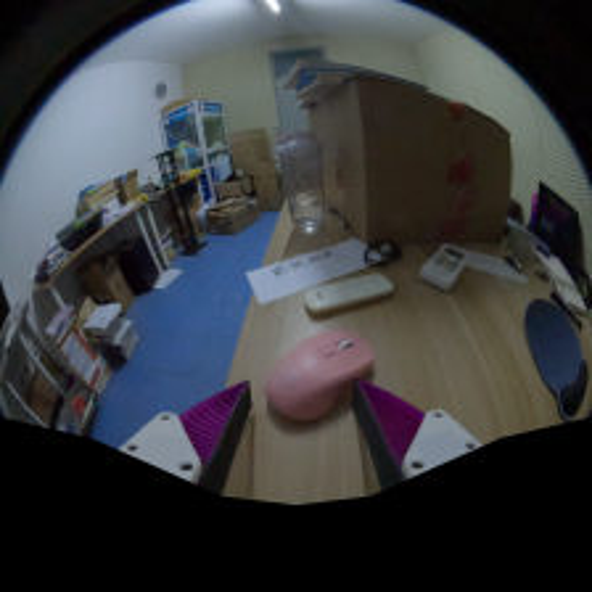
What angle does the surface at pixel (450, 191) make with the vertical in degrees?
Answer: Approx. 1 degree
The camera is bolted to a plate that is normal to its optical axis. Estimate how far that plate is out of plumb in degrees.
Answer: Approx. 39 degrees
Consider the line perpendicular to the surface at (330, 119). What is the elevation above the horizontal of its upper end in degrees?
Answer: Approx. 1 degree
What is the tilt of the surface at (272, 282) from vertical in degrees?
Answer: Approx. 89 degrees
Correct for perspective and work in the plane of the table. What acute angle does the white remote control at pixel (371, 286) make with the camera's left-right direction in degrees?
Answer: Approx. 13 degrees
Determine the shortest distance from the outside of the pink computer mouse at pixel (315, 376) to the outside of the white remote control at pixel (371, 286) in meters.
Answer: Approx. 0.054 meters
